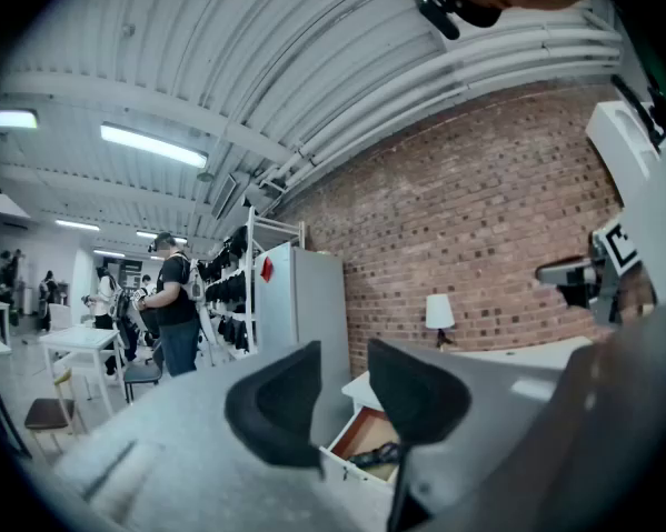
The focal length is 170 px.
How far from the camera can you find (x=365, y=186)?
1364mm

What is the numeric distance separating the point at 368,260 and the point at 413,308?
0.49m

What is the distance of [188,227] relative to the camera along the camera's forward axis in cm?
319.3

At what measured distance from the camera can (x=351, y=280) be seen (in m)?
1.40

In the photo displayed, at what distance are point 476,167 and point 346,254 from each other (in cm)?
118.9

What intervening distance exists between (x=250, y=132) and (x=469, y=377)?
6.901 ft

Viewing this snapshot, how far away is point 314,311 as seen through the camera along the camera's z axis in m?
1.08

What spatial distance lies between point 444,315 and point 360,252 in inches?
30.74

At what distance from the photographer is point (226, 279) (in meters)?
1.72

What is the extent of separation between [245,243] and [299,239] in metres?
0.59

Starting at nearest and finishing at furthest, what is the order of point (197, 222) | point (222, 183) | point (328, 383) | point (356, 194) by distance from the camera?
point (328, 383)
point (356, 194)
point (222, 183)
point (197, 222)

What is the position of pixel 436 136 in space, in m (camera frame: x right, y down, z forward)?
(0.784, -0.985, 0.940)

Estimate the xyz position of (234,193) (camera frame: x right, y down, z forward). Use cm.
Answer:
(-137.5, -98.5, 201.5)

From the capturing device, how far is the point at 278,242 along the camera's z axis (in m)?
1.98

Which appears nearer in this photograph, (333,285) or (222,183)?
(333,285)

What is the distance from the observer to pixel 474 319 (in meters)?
0.78

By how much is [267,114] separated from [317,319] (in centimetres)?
191.0

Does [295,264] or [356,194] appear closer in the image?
[295,264]

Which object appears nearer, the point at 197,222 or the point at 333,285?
the point at 333,285

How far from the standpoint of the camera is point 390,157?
1206 mm

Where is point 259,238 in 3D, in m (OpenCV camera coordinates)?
(-0.804, -0.300, 1.741)

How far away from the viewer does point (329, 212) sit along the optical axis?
64.34 inches

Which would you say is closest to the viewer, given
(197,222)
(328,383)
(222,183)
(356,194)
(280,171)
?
(328,383)
